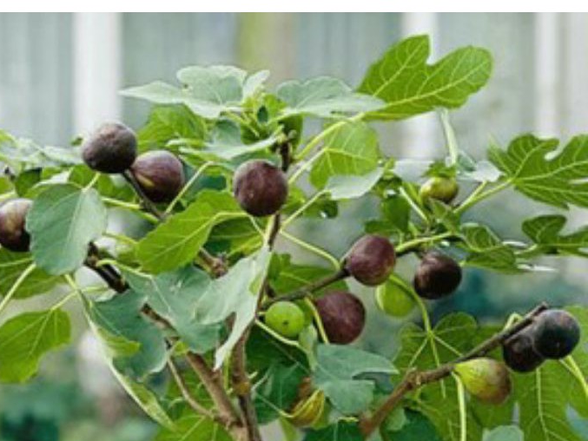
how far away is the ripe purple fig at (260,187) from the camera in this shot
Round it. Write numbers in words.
two hundred twenty-eight centimetres
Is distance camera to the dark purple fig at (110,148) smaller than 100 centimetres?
no
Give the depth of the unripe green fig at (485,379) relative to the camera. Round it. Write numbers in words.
two hundred forty-two centimetres
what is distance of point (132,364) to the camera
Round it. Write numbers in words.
two hundred thirty-four centimetres
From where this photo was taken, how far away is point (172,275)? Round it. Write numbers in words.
two hundred thirty-seven centimetres
